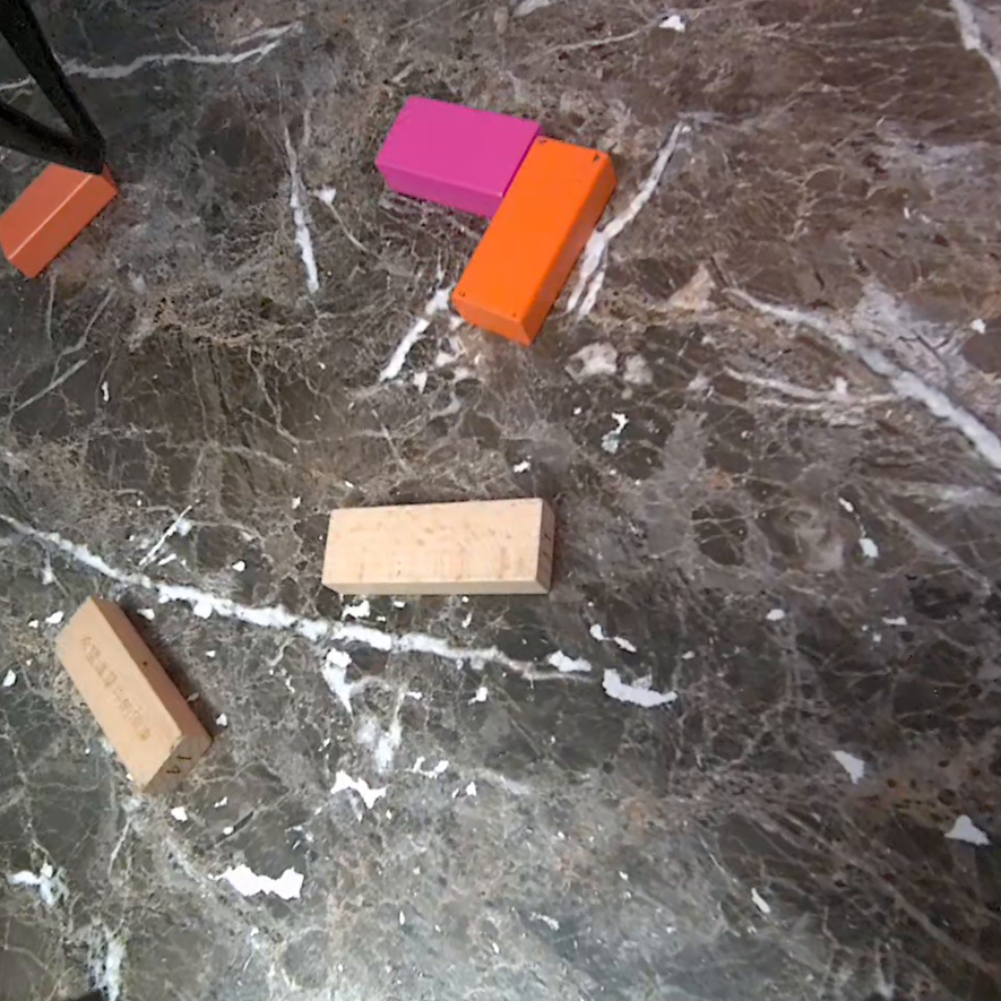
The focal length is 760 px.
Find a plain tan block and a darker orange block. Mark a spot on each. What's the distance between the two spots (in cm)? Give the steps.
Plain tan block: pixel (139, 709), depth: about 27.0 cm
Darker orange block: pixel (562, 186), depth: about 25.3 cm
Difference across the image: about 22.1 cm
Depth difference = 27.0 - 25.3 = 1.7 cm
Total distance = sqrt(difference across the image^2 + depth difference^2) = sqrt(22.1^2 + 1.7^2) = 22.2 cm
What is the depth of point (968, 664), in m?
0.191
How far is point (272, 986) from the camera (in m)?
0.242
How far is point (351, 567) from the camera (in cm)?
25.0
